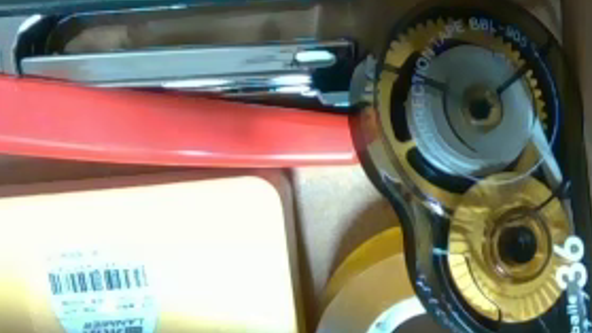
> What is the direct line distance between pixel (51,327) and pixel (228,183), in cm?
5.1 cm
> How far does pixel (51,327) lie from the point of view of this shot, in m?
0.161 m
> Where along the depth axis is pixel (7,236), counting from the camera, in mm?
157 mm
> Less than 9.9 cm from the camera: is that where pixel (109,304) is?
No
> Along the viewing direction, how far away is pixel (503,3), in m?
0.126 m
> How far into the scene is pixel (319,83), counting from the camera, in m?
0.136 m
